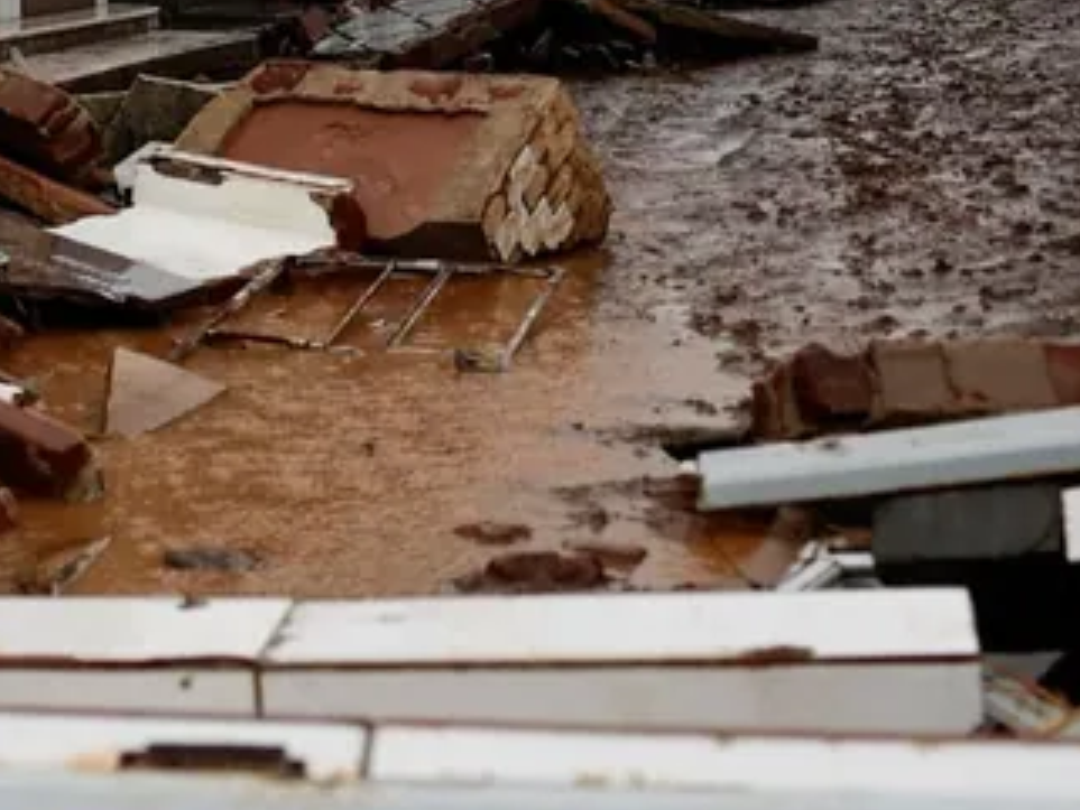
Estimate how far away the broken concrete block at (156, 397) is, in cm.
610.9
